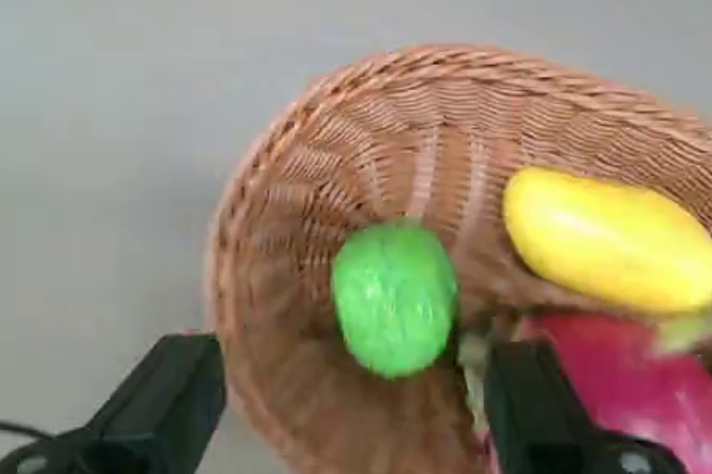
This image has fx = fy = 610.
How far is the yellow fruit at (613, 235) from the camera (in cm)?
31.5
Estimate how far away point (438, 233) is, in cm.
36.1
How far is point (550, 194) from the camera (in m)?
0.313
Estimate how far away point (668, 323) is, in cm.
29.7
